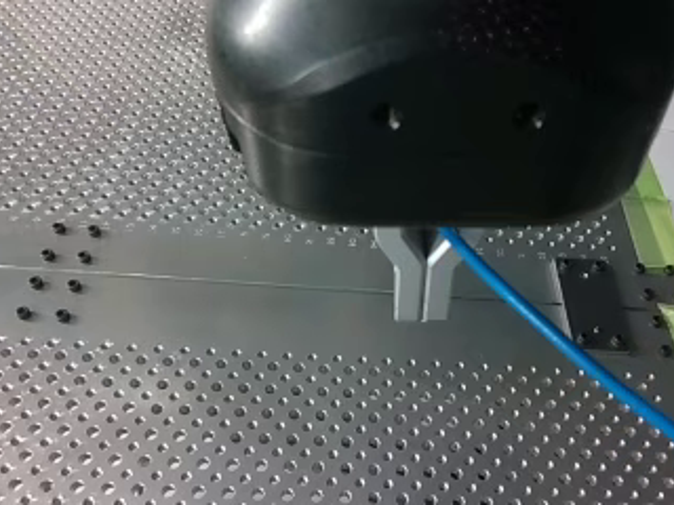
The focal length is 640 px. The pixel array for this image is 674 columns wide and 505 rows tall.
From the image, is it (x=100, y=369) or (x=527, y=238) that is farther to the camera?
(x=527, y=238)

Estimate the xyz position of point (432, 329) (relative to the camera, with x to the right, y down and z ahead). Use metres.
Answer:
(0.081, 0.065, 0.534)

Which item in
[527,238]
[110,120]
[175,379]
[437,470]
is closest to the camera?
[437,470]

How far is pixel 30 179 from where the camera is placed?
618 mm

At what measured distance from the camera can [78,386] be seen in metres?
0.484

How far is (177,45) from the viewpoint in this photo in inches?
30.27

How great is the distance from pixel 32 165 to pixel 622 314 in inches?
22.12

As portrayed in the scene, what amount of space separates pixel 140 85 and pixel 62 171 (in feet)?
0.478

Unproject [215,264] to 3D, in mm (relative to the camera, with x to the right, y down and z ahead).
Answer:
(-105, 10, 566)

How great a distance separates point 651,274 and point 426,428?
0.276 m

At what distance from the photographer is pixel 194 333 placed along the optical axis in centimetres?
52.0

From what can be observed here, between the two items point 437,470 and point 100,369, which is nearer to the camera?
point 437,470

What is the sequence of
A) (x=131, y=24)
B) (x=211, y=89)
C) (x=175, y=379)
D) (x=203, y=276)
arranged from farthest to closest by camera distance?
(x=131, y=24) → (x=211, y=89) → (x=203, y=276) → (x=175, y=379)

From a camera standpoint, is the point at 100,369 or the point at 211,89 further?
the point at 211,89

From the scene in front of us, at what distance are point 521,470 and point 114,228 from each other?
399 mm

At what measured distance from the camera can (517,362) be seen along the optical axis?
1.694ft

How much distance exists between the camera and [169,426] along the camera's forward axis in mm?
467

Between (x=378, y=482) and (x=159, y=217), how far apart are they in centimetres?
31.0

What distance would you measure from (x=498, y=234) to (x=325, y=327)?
0.652ft

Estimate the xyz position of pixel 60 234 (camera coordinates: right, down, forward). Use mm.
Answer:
(-241, -15, 577)

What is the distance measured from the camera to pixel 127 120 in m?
0.678

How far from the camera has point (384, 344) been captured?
0.522m

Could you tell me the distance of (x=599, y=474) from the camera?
18.08 inches
